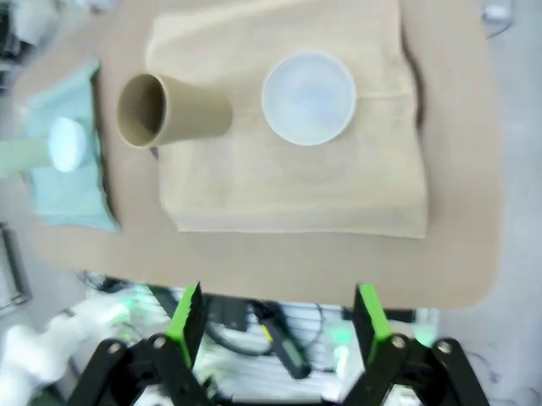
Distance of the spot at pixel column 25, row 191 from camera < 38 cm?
No
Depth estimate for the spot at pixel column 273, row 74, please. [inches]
Approx. 14.2 in
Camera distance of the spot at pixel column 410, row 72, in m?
Approx. 0.334 m
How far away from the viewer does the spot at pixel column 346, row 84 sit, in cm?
Approx. 36.4 cm
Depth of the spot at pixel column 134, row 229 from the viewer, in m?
Approx. 0.586 m
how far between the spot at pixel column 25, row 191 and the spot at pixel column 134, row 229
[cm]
Approx. 53.2 cm
